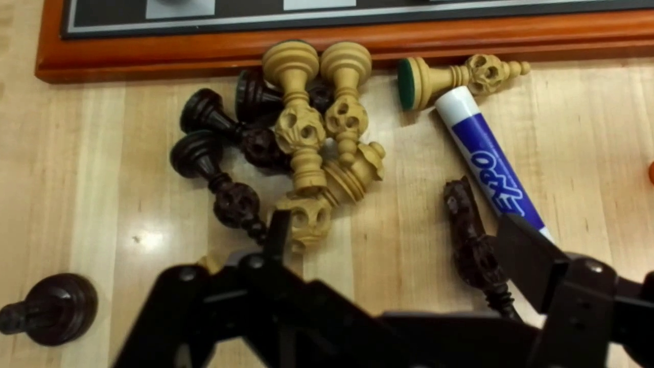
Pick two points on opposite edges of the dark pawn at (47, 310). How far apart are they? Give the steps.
Physical size ≈ 3.5 cm
Edges: (32, 288), (70, 341)
Size in pixels = √((70 − 32)² + (341 − 288)²) = 65 px
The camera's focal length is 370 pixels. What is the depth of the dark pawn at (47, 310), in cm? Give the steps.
Distance = focal length × physical size / size in pixels = 370 × 3.5 / 65 = 19.9 cm
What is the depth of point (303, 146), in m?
0.17
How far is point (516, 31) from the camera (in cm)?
19.7
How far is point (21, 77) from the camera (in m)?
0.23
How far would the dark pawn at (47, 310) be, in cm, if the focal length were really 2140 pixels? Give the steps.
Distance = focal length × physical size / size in pixels = 2140 × 3.5 / 65 = 115.2 cm
